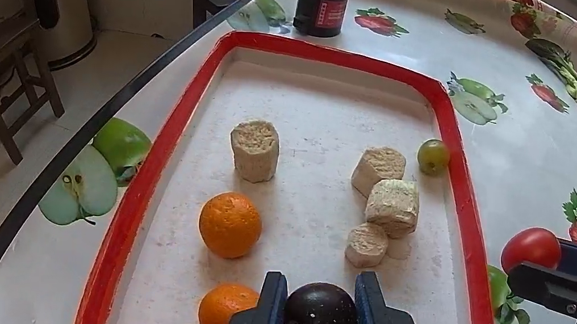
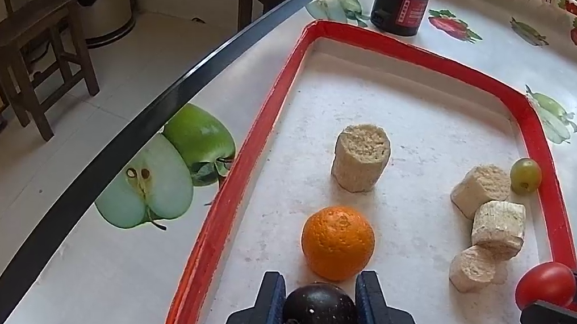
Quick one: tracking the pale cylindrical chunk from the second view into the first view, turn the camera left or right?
Left
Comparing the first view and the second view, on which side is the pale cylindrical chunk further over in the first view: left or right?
Left
